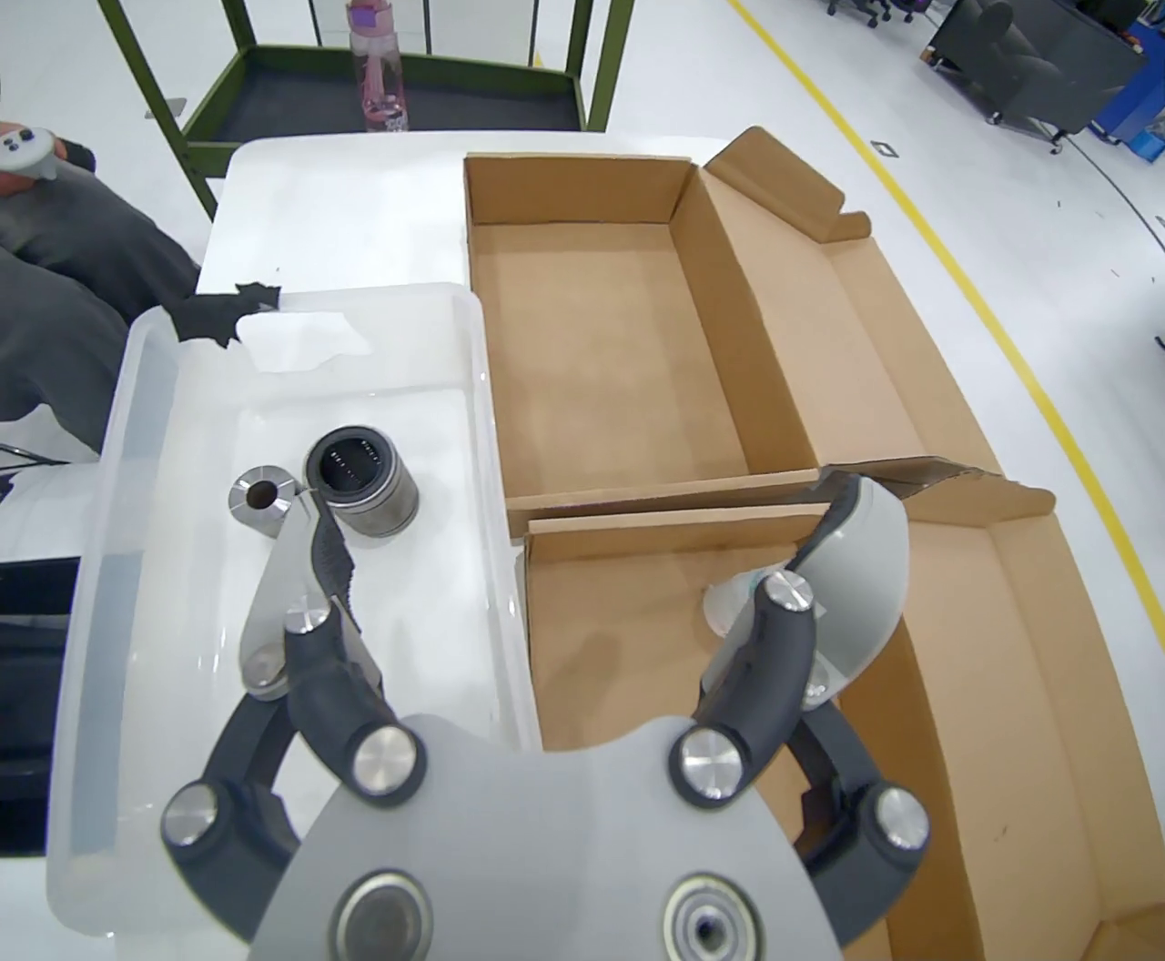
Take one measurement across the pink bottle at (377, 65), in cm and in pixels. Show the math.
Physical size ≈ 7.5 cm
Edge pixels: (355, 69), (401, 61)
Size in the image = √((401 - 355)² + (69 - 61)²) = 47 px
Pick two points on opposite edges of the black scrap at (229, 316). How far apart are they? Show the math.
Physical size ≈ 6.4 cm
Edge pixels: (175, 328), (277, 306)
Size in the image = √((277 - 175)² + (328 - 306)²) = 104 px
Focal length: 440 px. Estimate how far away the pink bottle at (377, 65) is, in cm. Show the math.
Distance = focal length · physical size / size in the image = 440 · 7.5 / 47 = 70.2 cm
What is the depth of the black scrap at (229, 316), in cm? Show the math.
Distance = focal length · physical size / size in the image = 440 · 6.4 / 104 = 27.1 cm
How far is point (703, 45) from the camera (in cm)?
198.4
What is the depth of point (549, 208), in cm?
41.8
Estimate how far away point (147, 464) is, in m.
0.231
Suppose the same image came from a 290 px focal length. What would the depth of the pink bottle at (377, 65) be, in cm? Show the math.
Distance = focal length · physical size / size in the image = 290 · 7.5 / 47 = 46.3 cm
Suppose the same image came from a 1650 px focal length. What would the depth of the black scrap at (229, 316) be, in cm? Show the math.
Distance = focal length · physical size / size in the image = 1650 · 6.4 / 104 = 101.5 cm
